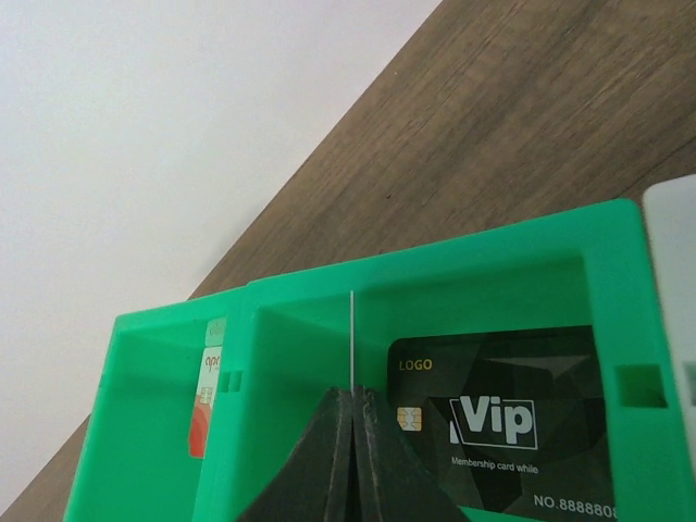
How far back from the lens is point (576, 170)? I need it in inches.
6.6 in
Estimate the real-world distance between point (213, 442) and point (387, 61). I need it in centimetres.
23.7 cm
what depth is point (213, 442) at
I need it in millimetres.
137 mm
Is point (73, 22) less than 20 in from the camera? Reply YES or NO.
YES
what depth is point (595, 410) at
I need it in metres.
0.124 m
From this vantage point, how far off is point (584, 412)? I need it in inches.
5.0 in
